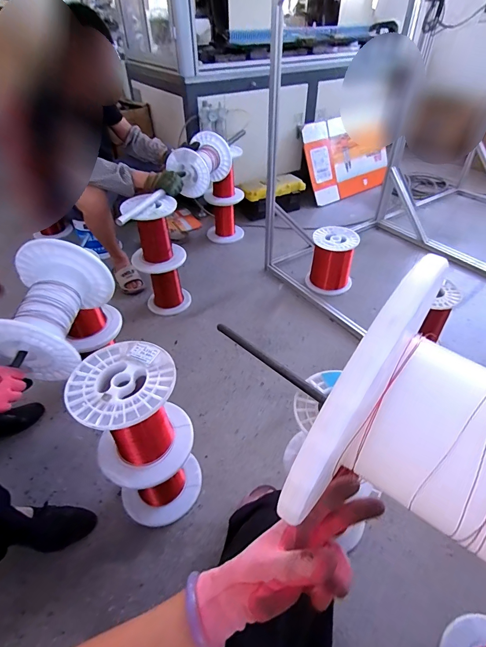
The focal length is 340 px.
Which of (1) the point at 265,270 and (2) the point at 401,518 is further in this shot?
(1) the point at 265,270

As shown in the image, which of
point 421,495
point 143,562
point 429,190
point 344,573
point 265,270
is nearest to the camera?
point 421,495

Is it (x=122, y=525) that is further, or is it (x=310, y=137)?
(x=310, y=137)

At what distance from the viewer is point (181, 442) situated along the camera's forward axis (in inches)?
30.67

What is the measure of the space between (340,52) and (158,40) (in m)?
1.09

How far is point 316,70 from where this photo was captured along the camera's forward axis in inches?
77.59

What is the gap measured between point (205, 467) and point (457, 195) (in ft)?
7.50

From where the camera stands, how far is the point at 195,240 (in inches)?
74.34

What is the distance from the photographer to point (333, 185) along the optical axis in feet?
7.25

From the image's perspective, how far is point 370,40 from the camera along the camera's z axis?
2.08 m

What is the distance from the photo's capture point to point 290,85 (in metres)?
1.85

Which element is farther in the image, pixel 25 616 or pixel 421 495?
pixel 25 616

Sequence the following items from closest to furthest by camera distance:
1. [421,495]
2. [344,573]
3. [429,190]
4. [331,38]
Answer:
[421,495] < [344,573] < [331,38] < [429,190]

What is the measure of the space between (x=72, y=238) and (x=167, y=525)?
165.9cm

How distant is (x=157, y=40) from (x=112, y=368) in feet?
7.38

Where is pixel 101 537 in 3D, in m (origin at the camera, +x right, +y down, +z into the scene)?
(-0.345, 0.523, 0.836)

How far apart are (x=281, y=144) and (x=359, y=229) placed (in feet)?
2.27

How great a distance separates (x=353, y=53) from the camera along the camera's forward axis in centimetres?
210.7

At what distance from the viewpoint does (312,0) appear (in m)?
2.04

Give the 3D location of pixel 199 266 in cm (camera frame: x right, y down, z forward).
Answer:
(-23.3, -30.3, 182.2)

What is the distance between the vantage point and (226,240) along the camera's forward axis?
1911 mm

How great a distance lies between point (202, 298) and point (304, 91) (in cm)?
134.1

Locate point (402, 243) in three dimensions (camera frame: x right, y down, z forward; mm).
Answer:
(850, -429, 1827)
